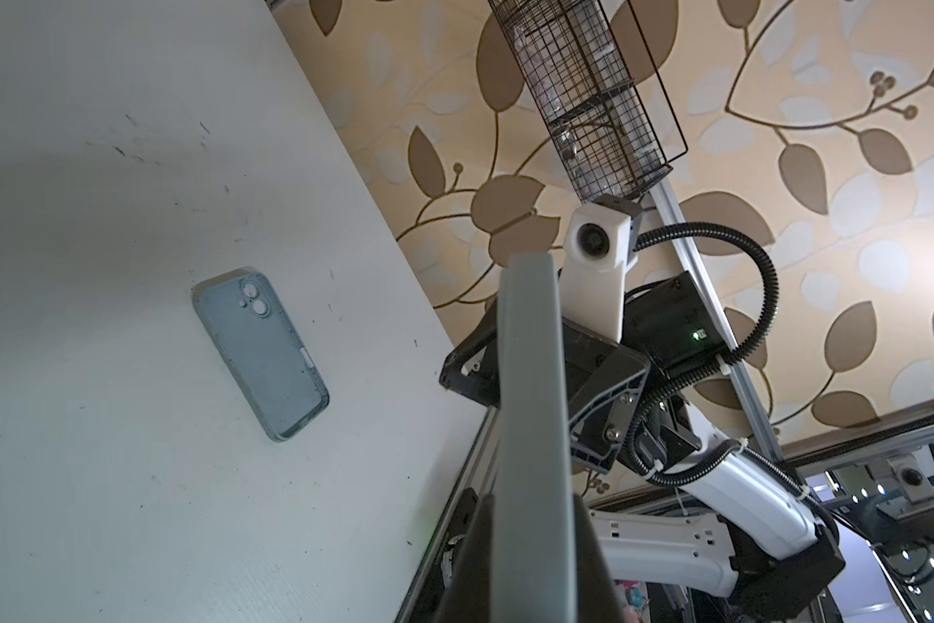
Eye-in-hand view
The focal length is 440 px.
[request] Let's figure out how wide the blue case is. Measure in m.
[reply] approximately 0.071 metres
